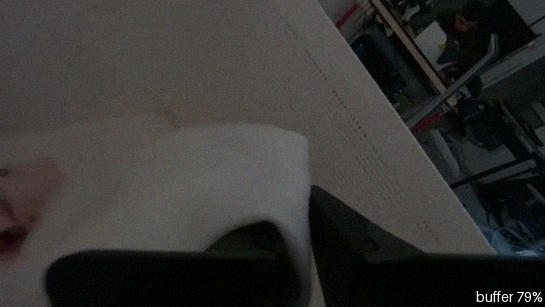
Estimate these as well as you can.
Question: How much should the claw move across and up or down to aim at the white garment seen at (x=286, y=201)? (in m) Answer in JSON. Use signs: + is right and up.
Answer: {"right_m": -0.006, "up_m": 0.013}

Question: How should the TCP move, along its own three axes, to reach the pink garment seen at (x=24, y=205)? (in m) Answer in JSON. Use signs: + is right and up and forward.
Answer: {"right_m": -0.188, "up_m": -0.048, "forward_m": 0.075}

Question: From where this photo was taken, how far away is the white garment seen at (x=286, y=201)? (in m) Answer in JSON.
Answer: {"estimate_m": 0.084}

